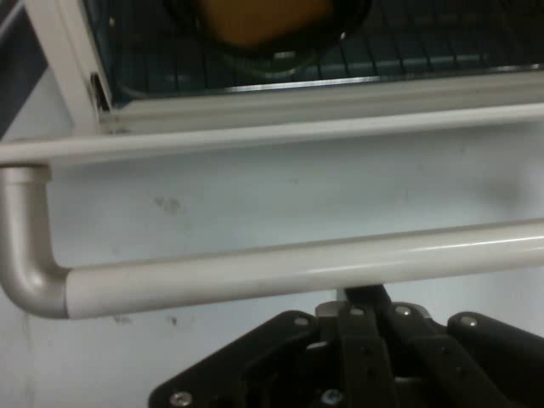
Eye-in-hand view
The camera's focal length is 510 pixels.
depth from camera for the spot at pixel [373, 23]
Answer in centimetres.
about 48.9 centimetres
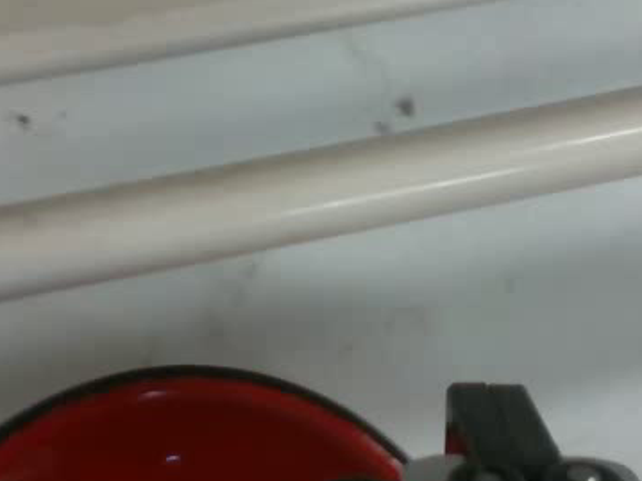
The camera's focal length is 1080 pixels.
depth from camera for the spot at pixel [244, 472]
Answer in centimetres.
about 29.6 centimetres
